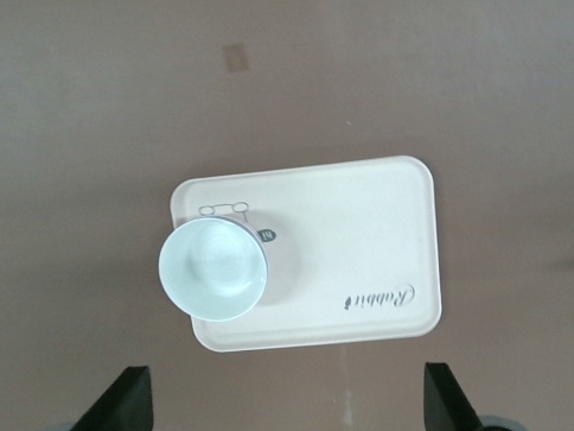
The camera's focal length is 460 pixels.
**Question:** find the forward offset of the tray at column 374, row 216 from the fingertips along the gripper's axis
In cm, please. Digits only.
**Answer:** 37.8

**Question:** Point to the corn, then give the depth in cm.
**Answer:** no corn in this image

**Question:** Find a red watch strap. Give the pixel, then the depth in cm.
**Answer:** no red watch strap in this image

